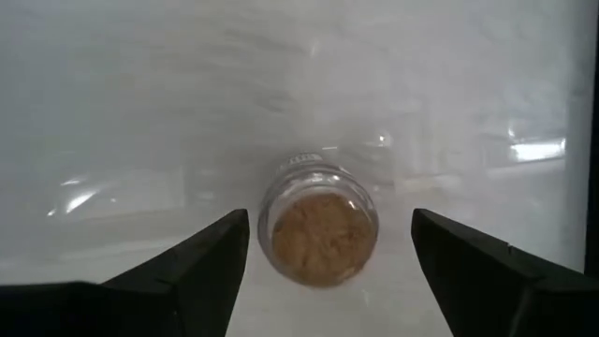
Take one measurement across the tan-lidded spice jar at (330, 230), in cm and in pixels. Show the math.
Real size ≈ 3.8 cm
Opposite edges: (265, 195), (371, 252)
Apparent size = √((371 - 265)² + (252 - 195)²) = 120 px
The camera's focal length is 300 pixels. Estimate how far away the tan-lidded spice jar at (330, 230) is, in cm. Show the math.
Distance = focal length × real size / apparent size = 300 × 3.8 / 120 = 9.5 cm
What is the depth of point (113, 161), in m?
0.143
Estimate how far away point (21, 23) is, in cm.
13.1
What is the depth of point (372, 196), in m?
0.156
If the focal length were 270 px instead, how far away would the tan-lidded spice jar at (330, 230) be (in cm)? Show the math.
Distance = focal length × real size / apparent size = 270 × 3.8 / 120 = 8.6 cm
